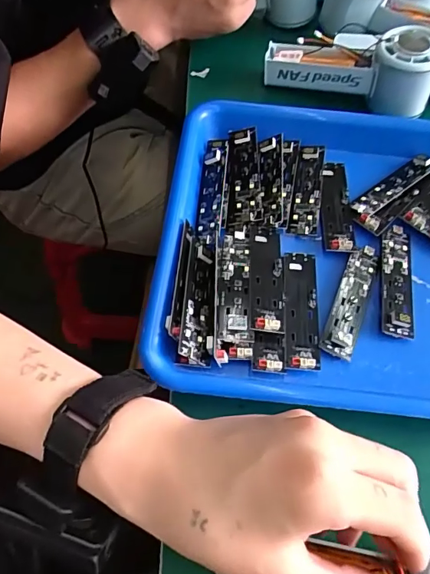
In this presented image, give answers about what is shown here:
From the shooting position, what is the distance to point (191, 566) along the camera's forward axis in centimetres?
25.7

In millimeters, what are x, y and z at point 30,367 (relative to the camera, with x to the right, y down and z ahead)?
(-96, 42, 240)

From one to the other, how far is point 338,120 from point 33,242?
43.25 inches

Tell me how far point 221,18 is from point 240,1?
0.071 feet

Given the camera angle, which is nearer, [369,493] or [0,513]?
[369,493]

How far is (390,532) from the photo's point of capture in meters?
0.19

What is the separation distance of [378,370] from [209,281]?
13.0cm

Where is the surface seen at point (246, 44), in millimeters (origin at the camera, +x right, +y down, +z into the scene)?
(31, -239, 454)

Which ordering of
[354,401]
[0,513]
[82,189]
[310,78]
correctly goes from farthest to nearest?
[82,189], [310,78], [354,401], [0,513]

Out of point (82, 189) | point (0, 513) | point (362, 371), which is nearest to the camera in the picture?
point (0, 513)

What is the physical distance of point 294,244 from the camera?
0.35 meters

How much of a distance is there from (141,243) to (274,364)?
1.247 ft

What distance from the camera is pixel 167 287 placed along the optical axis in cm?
30.7

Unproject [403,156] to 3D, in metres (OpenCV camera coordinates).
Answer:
(0.165, -0.114, 0.403)

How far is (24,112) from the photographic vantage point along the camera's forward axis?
1.471ft

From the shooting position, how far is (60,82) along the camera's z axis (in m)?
0.44

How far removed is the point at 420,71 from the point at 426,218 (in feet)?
0.42

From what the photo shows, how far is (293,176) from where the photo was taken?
38.1 cm

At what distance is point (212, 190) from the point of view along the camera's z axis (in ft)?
1.20

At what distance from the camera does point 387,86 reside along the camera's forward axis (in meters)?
0.41

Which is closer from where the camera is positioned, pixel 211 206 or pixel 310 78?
pixel 211 206

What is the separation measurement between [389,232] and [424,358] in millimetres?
100

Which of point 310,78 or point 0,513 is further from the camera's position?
point 310,78
